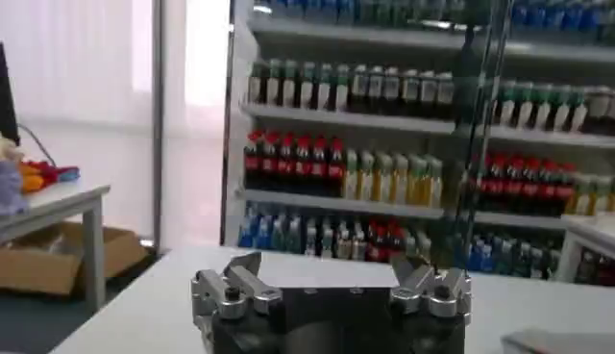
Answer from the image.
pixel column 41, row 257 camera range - 5 feet.
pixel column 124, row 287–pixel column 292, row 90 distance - 5 feet.
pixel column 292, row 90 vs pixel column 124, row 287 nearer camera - Pixel column 292, row 90.
